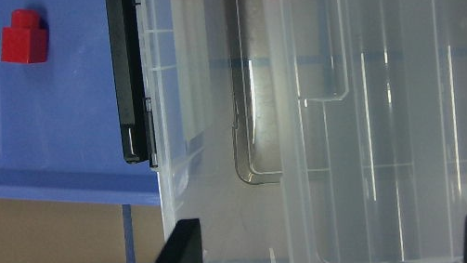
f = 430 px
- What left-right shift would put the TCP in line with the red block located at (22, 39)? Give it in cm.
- The lateral move that lines the hand up with the red block located at (22, 39) is 30.3 cm to the left.
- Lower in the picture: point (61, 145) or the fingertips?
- In the picture, the fingertips appear lower than point (61, 145).
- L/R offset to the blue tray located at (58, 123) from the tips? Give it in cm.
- Laterally, the blue tray located at (58, 123) lies away from the gripper tips by 28.9 cm to the left.
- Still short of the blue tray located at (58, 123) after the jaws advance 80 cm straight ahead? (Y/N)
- N
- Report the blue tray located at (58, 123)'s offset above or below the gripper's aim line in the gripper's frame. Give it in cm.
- For the arm to point straight at the blue tray located at (58, 123), its up/down shift in gripper coordinates is 3.9 cm down.
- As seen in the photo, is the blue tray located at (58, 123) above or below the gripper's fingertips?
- The blue tray located at (58, 123) appears above the gripper's fingertips in the photo.
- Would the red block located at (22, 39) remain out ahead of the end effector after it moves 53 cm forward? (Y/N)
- N
